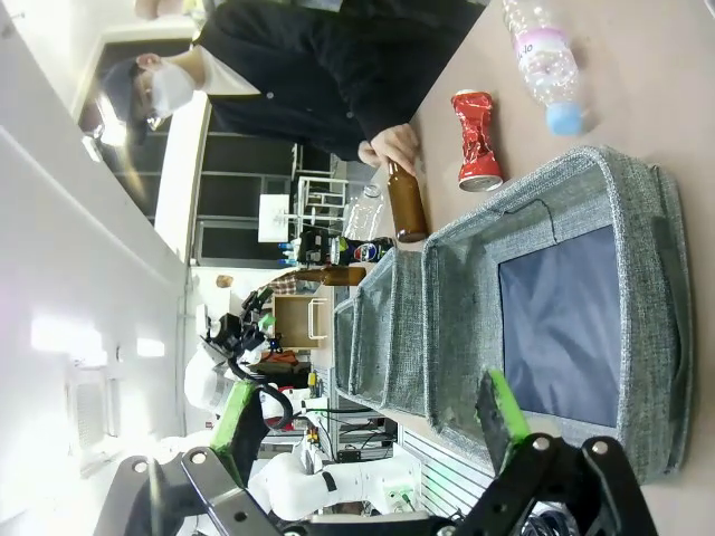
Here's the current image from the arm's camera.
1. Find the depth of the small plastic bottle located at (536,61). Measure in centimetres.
31.2cm.
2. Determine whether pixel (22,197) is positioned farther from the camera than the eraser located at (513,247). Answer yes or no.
I don't see any eraser in this image.
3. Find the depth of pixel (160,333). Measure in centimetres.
411.8cm.
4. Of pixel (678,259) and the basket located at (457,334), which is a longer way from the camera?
The basket located at (457,334).
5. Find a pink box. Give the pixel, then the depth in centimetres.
I can't answer that: there isn't a pink box in the photo.
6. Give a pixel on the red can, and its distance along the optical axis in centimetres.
(476,141), 44.4cm
